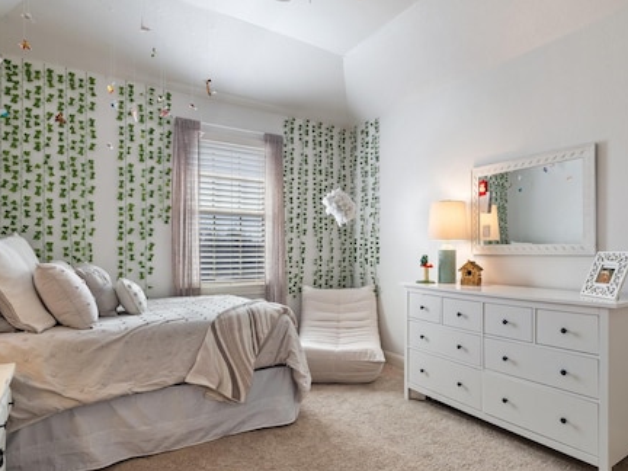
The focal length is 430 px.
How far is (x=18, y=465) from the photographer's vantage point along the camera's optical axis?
81.7 inches

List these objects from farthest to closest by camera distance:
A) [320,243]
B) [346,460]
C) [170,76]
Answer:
[320,243] > [170,76] > [346,460]

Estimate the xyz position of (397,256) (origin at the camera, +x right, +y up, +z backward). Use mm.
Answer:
(839, -215, -4140)

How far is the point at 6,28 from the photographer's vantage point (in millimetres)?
3203

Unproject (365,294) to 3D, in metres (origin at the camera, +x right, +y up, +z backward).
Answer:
(0.53, -0.60, -4.24)

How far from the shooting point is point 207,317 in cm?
262

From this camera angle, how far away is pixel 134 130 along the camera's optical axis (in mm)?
3850

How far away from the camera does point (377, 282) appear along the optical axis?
439 cm

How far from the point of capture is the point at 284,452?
7.60ft

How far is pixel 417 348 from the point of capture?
9.96ft

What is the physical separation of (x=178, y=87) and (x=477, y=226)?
2.84 metres

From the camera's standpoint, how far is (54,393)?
6.95 ft

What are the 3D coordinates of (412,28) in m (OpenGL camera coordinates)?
(0.76, 1.57, -3.29)

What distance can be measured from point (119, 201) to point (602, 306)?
3567mm

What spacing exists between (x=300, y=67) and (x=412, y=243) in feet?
6.16

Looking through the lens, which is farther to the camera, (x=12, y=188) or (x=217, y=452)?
(x=12, y=188)

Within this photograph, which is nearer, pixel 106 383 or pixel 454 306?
pixel 106 383

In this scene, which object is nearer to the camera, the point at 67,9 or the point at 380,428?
the point at 380,428

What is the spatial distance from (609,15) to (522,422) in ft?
7.85

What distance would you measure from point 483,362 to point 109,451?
2.14 metres

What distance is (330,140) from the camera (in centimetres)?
472

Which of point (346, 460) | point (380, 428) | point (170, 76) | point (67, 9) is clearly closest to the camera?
point (346, 460)

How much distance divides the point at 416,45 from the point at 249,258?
242cm
